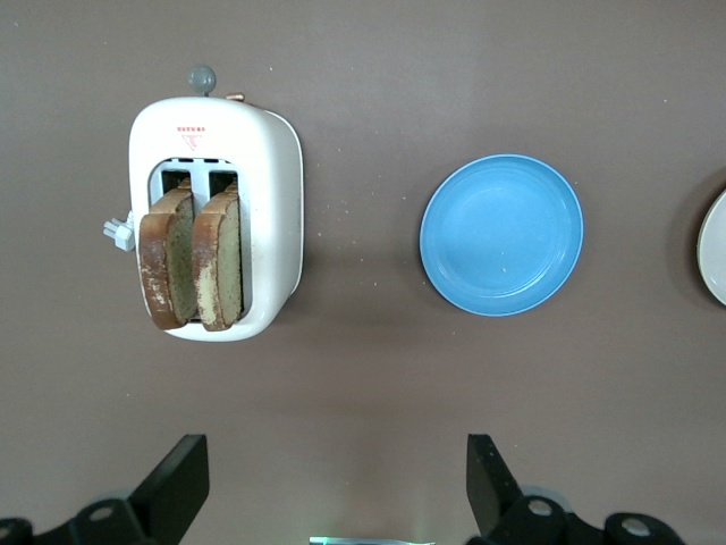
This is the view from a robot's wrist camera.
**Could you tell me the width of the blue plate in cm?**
19.8

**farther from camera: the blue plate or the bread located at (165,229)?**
blue plate

